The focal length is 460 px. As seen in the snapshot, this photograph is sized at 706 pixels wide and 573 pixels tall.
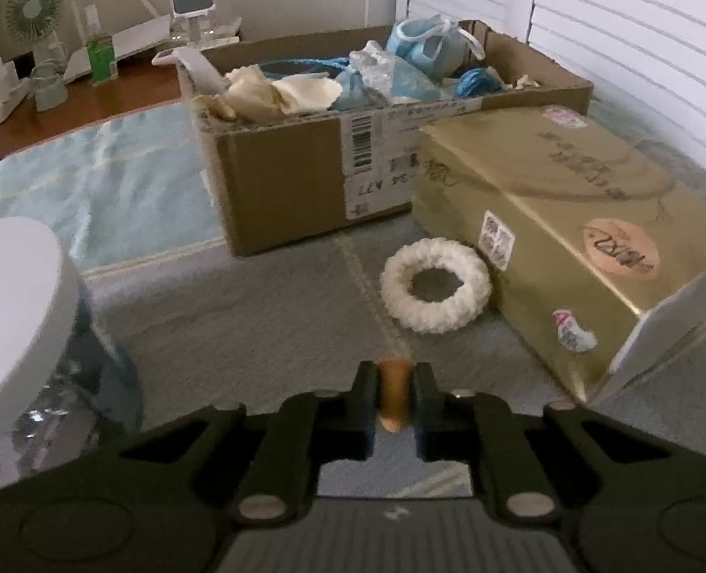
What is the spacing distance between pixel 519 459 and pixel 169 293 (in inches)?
7.06

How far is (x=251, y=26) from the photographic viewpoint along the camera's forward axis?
791 mm

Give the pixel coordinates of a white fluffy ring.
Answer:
[435, 288]

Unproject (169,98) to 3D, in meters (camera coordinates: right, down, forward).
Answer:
(-0.242, -0.238, 0.520)

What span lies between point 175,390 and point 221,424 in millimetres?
98

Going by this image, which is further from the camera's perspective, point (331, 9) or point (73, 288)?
point (331, 9)

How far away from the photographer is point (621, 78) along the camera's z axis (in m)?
0.36

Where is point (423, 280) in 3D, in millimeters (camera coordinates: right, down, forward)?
(32, -2, 204)

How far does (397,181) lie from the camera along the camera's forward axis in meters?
0.22

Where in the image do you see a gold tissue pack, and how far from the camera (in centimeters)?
(560, 233), 13.9 centimeters

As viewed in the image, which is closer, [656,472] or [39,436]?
[656,472]

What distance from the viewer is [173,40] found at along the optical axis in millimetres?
635

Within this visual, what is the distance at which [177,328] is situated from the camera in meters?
0.19

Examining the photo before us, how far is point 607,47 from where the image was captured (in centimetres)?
35.8

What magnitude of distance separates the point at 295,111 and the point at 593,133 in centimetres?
14.8

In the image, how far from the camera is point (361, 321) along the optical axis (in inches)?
7.60

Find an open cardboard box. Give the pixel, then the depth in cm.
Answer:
(292, 195), 20.3 cm

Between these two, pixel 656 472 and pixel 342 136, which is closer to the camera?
pixel 656 472

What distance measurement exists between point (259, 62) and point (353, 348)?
0.675 ft

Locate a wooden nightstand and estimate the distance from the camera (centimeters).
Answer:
(114, 98), 53.6 centimeters

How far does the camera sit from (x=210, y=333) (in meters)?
0.19
